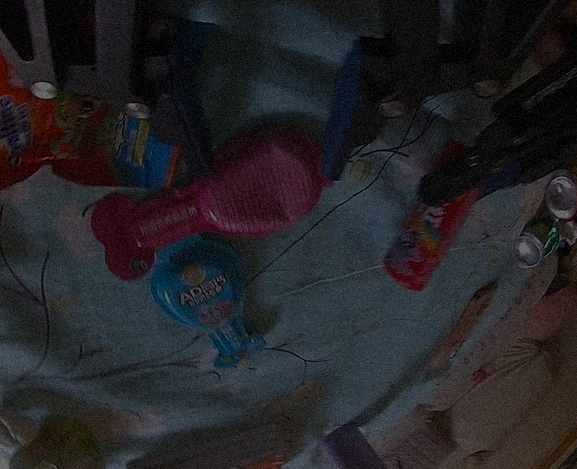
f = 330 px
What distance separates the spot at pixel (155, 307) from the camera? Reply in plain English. I'd estimate 15.2 cm.
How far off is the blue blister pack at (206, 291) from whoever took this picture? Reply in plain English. It's roughly 14.6 cm from the lens.
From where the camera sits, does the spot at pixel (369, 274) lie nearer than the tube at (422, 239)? Nope.
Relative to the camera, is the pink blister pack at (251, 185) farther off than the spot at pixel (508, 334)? Nope.
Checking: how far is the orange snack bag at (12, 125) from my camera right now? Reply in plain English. 7.6 cm or so.
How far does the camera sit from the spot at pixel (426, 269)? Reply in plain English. It's roughly 17.4 cm from the lens.
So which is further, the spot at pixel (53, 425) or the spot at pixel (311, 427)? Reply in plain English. Probably the spot at pixel (311, 427).
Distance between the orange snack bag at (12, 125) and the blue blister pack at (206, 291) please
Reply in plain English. About 10.9 cm.
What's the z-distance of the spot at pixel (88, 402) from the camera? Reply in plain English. 15.8 cm.
